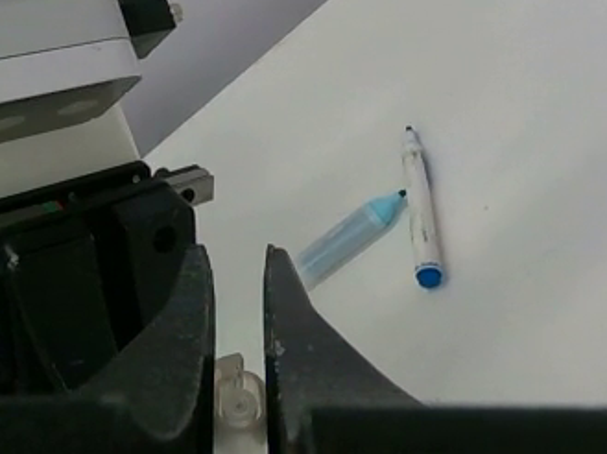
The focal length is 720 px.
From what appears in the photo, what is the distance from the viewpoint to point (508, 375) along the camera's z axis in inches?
15.23

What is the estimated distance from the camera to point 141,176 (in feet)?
0.683

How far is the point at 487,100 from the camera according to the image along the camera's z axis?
0.511 metres

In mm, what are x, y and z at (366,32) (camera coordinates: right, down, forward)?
(56, -176, 644)

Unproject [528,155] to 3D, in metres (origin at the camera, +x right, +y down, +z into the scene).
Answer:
(0.142, -0.046, 0.463)

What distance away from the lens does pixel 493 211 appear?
45.3cm

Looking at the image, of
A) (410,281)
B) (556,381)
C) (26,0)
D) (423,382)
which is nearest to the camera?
(26,0)

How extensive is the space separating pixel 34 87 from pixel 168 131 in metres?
0.661

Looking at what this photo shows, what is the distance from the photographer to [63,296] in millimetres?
180

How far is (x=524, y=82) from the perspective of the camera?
502 millimetres

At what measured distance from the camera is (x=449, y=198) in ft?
1.568

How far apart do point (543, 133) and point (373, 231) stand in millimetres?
125

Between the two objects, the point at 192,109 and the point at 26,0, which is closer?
the point at 26,0

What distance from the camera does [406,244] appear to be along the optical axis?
1.559 ft

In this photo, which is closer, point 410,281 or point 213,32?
point 410,281

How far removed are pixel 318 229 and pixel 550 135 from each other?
17.0 centimetres

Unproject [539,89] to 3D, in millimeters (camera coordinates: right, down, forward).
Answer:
(159, -93, 490)

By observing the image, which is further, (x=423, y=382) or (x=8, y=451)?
(x=423, y=382)

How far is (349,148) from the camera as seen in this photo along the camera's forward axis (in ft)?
1.843

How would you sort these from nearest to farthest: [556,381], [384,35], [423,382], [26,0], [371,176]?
[26,0], [556,381], [423,382], [371,176], [384,35]

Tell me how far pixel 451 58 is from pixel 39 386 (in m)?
0.449

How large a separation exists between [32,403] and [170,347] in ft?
0.200

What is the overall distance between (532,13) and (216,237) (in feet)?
0.976
